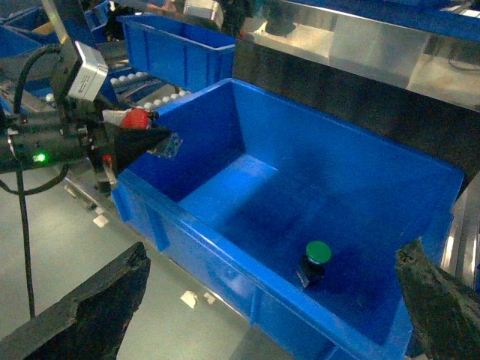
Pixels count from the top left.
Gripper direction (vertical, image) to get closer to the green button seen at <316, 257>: down.
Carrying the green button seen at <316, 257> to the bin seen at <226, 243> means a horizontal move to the left in the frame.
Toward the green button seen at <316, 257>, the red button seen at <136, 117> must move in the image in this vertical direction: down.
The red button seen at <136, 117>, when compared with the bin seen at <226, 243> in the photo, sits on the left.
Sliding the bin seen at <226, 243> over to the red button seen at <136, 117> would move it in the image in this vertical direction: up.
